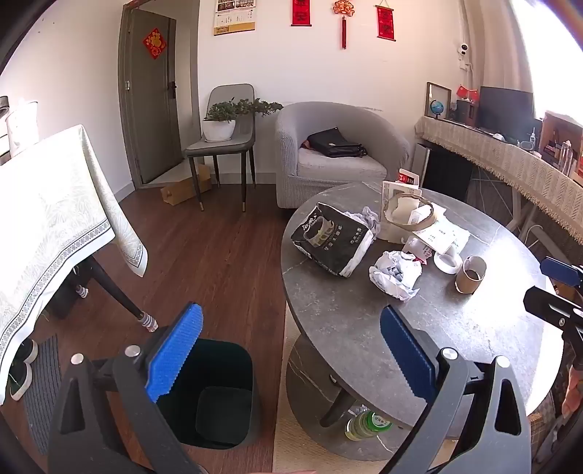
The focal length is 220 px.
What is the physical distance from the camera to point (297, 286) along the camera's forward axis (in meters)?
0.209

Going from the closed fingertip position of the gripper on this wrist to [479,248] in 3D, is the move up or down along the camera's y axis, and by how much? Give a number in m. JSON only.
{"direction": "up", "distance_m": 0.025}

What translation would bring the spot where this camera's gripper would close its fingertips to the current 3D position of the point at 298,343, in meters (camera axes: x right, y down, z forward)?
(0.024, 0.236, 0.423)

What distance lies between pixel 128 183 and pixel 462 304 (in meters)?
2.470

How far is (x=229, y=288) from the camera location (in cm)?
88.6

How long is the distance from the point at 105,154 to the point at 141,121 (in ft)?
1.799

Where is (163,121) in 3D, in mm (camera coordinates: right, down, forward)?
(-1438, -1370, 2003)

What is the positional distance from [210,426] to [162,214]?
1386mm

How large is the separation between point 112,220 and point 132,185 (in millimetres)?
1885

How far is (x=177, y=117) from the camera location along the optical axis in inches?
87.76

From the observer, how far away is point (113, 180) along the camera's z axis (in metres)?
1.552

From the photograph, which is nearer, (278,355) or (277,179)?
(278,355)

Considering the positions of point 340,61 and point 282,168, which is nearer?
point 282,168

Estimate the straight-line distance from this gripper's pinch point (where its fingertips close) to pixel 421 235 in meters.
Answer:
0.171

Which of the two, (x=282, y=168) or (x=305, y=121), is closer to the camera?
(x=282, y=168)

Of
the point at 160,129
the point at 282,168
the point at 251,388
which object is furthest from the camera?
the point at 160,129

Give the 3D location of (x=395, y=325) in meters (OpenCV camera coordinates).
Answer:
(0.048, 0.038, 0.089)

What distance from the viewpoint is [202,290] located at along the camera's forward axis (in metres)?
0.869

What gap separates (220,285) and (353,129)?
122.7 centimetres

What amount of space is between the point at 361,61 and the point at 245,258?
154.8 centimetres

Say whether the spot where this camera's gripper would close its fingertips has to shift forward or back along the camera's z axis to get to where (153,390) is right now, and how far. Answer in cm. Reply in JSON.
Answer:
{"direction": "back", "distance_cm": 7.6}

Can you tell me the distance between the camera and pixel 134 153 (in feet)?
5.579

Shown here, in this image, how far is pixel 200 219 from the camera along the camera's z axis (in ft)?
4.377

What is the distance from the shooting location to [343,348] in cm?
15.5

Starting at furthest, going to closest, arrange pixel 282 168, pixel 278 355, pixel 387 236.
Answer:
pixel 282 168, pixel 278 355, pixel 387 236

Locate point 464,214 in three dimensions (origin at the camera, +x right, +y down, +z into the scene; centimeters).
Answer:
(35.4, -5.6, 35.0)

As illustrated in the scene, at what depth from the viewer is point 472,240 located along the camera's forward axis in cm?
27.6
